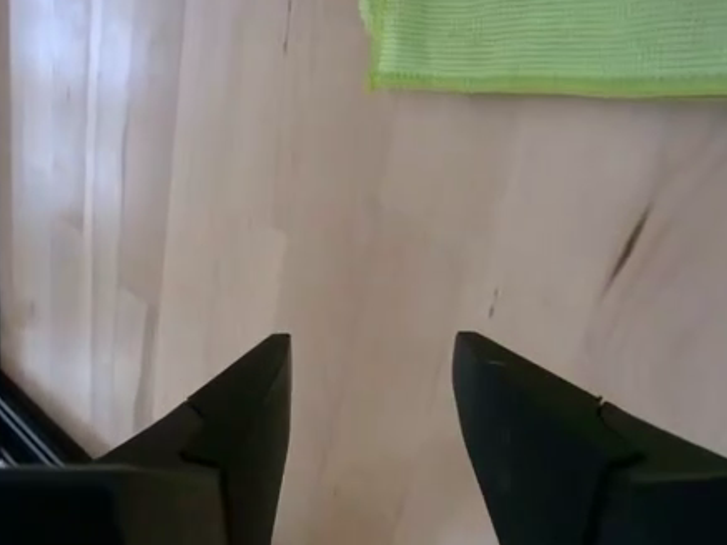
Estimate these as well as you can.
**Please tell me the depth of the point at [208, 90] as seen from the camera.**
28.0cm

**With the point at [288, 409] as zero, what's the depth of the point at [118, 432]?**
29.0cm

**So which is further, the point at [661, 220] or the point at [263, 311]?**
The point at [263, 311]

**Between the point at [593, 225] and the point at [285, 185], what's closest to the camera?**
The point at [593, 225]

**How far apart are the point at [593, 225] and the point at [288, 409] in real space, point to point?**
13.5cm

